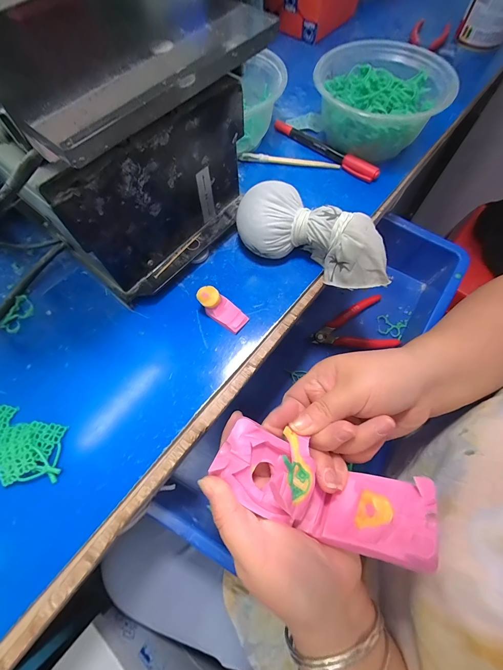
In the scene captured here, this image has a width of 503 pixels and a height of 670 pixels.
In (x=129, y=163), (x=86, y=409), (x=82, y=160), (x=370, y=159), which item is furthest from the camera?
(x=370, y=159)

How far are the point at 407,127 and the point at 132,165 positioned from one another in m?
0.26

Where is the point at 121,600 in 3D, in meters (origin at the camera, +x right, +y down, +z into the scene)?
(-0.147, 0.300, 0.324)

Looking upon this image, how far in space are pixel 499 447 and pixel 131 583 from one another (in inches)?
15.10

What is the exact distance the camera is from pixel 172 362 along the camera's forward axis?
0.779 ft

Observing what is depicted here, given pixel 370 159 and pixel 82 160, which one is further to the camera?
pixel 370 159

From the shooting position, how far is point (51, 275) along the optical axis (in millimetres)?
271

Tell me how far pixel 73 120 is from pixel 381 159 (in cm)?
31.3

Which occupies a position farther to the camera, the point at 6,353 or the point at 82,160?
the point at 6,353

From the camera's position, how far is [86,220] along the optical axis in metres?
0.17

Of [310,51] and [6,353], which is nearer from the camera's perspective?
[6,353]

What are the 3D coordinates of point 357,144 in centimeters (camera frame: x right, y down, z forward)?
(11.2, -20.2, 30.5)

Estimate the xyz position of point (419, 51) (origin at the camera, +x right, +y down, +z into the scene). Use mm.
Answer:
(179, -301, 306)

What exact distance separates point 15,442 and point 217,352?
0.16 m

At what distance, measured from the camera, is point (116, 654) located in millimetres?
287

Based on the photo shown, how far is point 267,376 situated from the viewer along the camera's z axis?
37.0 centimetres

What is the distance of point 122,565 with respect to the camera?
0.32 m

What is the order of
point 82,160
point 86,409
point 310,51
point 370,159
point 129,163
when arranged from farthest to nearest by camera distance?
1. point 310,51
2. point 370,159
3. point 86,409
4. point 129,163
5. point 82,160

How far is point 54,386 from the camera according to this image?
0.23 meters

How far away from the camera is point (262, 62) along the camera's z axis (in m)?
0.32

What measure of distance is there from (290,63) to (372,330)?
1.486 feet

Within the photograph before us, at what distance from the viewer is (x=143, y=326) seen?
0.827 ft

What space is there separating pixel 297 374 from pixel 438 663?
0.842ft
